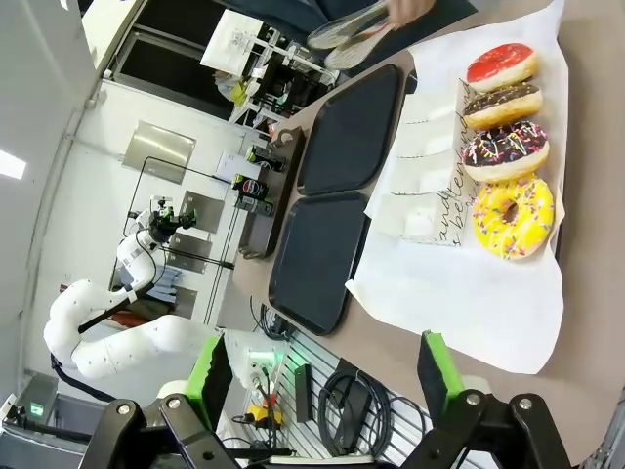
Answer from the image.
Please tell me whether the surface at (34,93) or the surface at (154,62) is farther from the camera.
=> surface at (154,62)
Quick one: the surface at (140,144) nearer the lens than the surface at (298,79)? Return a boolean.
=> false
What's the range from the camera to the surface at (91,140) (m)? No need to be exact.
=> 3.7
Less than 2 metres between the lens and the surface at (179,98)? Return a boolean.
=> false
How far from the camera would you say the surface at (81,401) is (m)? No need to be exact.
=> 3.6
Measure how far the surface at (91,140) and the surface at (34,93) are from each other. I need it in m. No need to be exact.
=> 1.4
